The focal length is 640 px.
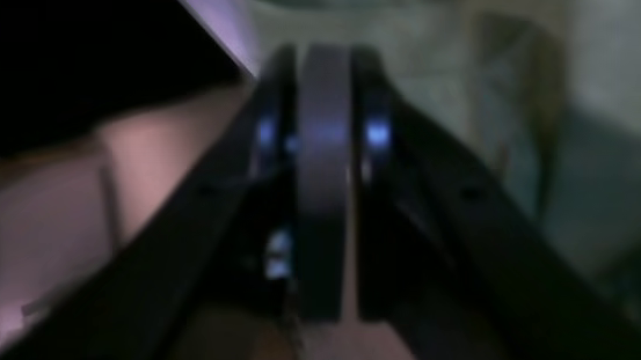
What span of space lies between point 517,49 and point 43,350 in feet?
0.524

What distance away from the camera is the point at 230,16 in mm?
335

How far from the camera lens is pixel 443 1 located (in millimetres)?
204

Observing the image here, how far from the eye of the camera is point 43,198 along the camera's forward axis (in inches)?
151.41

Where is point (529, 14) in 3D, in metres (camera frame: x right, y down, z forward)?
(0.060, -0.048, 0.179)

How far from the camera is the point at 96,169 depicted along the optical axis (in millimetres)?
3990

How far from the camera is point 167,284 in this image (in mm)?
70

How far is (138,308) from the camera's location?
6.7cm

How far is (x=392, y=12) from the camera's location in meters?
0.224

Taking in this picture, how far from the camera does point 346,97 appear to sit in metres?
0.098

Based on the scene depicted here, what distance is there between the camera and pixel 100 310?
6.6cm

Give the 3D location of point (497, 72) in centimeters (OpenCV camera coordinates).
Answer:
(5.5, -3.3, 19.3)

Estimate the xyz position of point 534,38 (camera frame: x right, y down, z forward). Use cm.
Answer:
(6.2, -4.1, 17.9)
